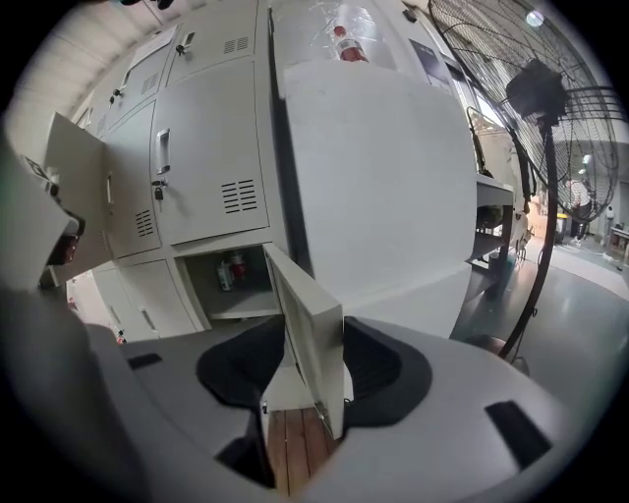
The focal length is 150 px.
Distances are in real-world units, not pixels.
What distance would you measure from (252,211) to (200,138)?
208 millimetres

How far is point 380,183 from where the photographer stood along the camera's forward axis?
0.248 meters

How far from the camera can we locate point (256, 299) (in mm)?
478

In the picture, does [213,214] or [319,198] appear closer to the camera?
[319,198]

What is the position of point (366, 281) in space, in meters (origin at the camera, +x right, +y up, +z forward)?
(0.108, -0.070, 0.295)

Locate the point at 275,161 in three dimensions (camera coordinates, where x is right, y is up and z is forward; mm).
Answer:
(-78, 174, 270)

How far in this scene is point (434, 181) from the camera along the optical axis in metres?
0.260

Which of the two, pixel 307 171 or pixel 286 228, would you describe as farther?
pixel 286 228

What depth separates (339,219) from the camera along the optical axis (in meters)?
0.255

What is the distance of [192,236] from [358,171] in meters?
0.365

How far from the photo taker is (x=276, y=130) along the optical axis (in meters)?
0.256

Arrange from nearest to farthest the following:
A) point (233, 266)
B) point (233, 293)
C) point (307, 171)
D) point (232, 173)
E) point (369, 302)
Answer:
point (307, 171) → point (232, 173) → point (369, 302) → point (233, 293) → point (233, 266)

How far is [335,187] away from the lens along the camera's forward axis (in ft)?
0.787

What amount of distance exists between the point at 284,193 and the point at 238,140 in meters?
0.149

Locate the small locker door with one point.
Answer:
(294,301)

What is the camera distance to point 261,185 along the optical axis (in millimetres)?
278

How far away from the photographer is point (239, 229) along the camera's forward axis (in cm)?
29.2

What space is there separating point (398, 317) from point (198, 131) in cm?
64.2
